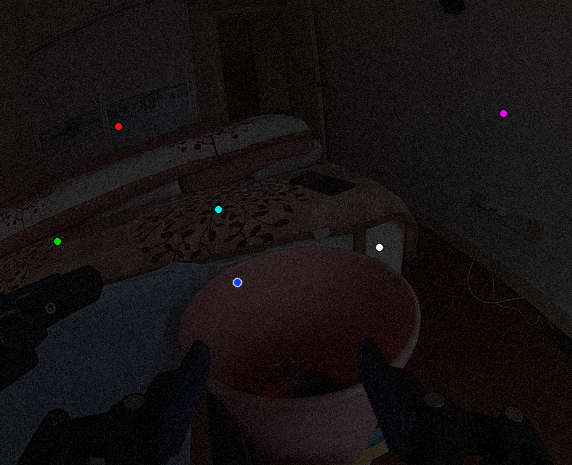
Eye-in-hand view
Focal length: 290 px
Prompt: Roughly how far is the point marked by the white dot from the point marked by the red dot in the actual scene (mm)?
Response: Roughly 2655mm in a straight line.

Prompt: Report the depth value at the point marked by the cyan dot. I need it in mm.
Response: Depth: 576mm.

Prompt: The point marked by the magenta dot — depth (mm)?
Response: Roughly 876mm from the viewpoint.

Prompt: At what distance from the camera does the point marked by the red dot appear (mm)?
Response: It's 2274mm away.

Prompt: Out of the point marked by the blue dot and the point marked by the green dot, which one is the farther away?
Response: The more distant is the point marked by the green dot.

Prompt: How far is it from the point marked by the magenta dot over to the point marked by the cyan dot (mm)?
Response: approx 1162mm

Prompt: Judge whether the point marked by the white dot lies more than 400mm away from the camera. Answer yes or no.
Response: yes

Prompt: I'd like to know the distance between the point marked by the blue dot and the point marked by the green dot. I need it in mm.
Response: Estimated: 599mm.

